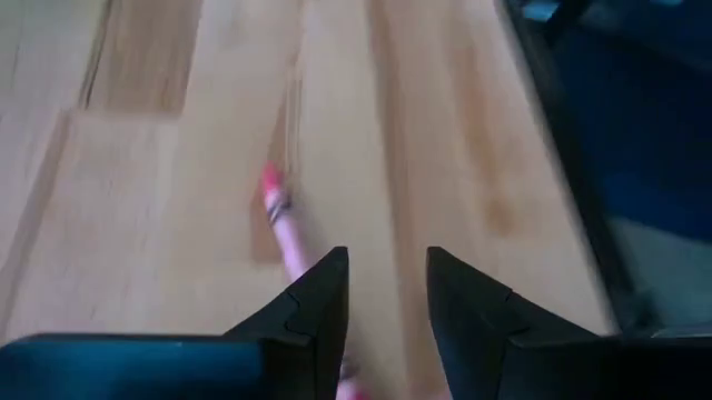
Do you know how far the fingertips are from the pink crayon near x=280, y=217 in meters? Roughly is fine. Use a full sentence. The straight-line distance between the gripper tips and the pink crayon near x=280, y=217 is 0.05 m.
